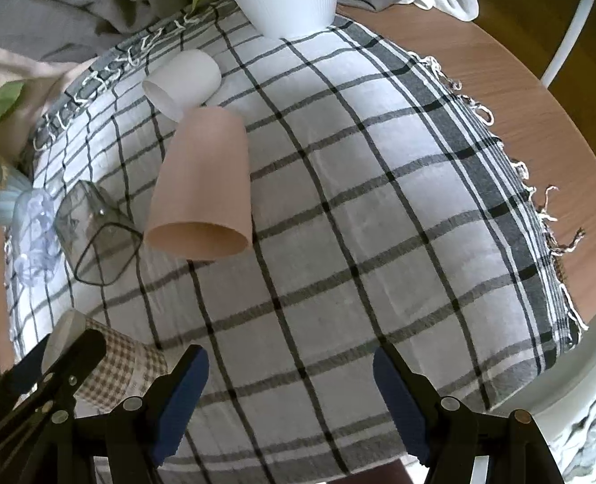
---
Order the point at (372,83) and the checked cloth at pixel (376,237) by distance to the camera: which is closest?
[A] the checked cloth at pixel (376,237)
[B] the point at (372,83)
A
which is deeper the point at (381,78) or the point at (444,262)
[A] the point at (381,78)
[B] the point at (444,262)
A
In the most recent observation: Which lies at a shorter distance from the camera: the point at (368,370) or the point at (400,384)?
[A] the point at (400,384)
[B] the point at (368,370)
A
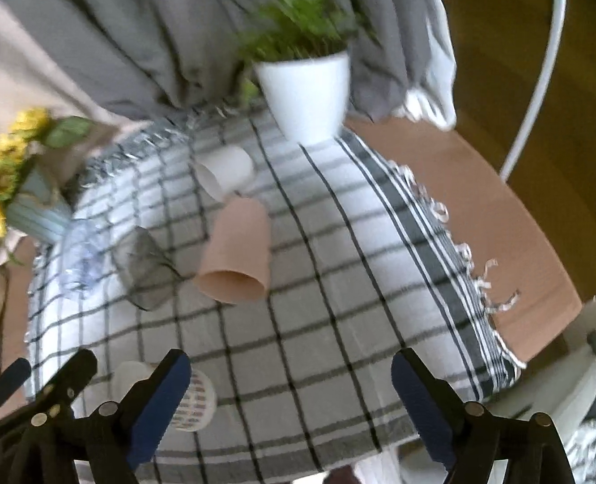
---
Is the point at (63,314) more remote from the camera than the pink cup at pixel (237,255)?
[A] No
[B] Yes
B
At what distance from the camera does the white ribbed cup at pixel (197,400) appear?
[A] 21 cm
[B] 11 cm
A
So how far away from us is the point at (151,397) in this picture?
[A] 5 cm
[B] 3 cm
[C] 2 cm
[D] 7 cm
D
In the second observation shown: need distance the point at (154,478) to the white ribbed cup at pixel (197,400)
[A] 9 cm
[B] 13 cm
B
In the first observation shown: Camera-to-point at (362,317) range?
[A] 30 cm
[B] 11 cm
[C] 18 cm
C
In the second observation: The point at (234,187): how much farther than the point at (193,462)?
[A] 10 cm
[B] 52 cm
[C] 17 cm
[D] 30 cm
C
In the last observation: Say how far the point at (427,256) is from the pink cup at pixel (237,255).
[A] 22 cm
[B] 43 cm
A
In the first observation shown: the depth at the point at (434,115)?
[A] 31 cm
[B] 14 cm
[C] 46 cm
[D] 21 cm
D
